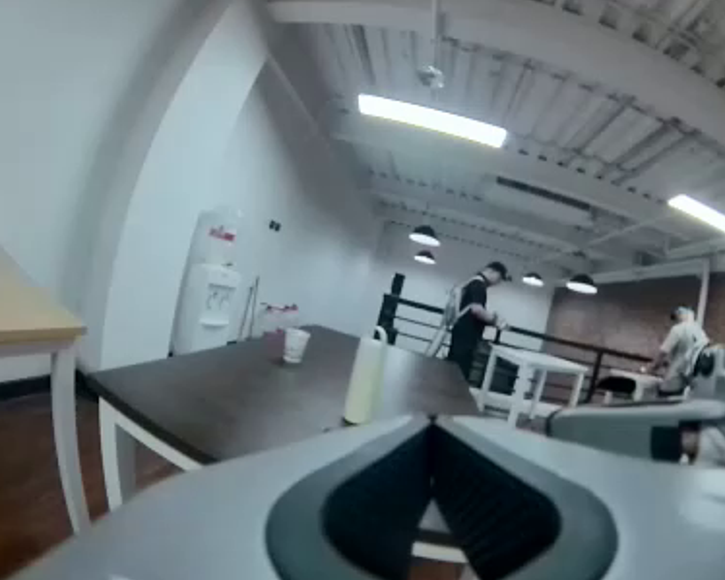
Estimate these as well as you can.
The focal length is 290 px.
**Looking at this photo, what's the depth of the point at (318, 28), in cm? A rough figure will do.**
193 centimeters.

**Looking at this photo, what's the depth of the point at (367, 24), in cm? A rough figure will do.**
142 centimeters.

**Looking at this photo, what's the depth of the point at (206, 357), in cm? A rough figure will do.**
75 centimeters.

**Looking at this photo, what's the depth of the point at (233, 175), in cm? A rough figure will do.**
224 centimeters.

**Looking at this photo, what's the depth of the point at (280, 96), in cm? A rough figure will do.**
235 centimeters.

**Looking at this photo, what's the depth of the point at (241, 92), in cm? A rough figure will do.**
169 centimeters.

